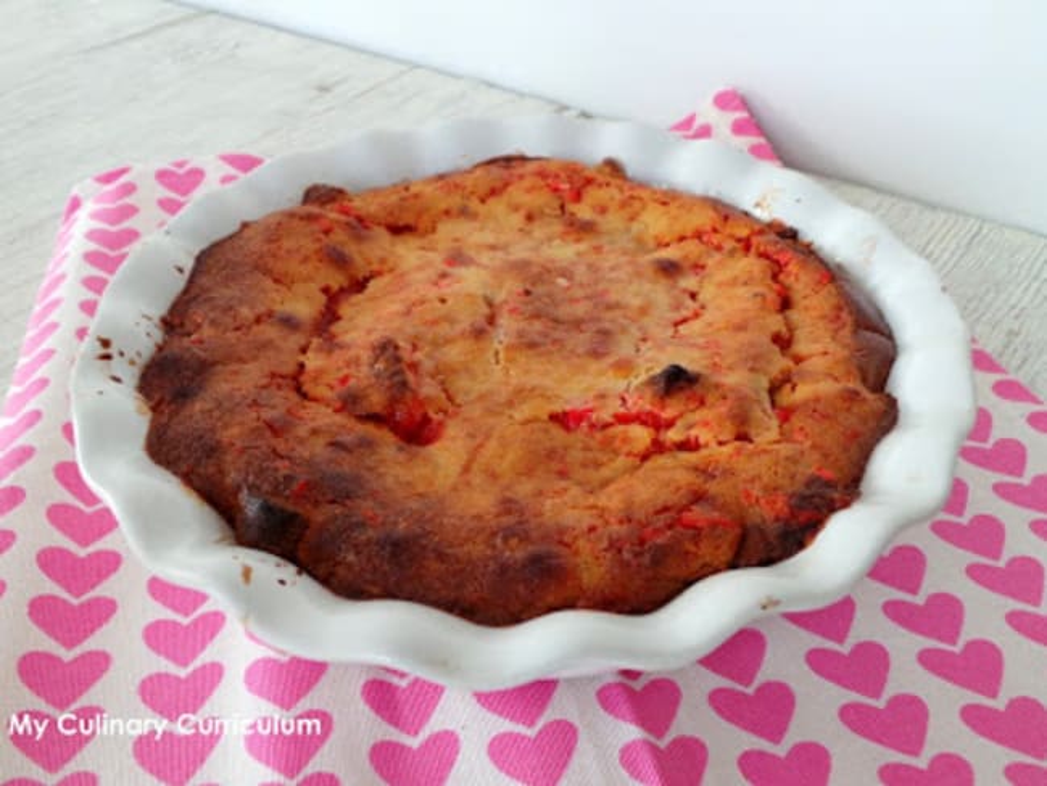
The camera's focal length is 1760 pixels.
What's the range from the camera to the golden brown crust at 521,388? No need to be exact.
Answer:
Depth: 57 cm.
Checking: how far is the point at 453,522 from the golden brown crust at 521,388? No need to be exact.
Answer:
Looks like 7 cm.
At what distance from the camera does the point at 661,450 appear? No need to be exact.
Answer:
Close to 56 cm.
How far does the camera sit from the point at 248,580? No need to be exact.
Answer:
It's about 49 cm away.
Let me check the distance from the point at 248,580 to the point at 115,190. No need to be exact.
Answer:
I get 30 cm.
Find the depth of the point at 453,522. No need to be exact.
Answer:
Maybe 52 cm.
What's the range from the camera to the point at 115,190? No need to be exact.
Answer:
It's roughly 74 cm from the lens.
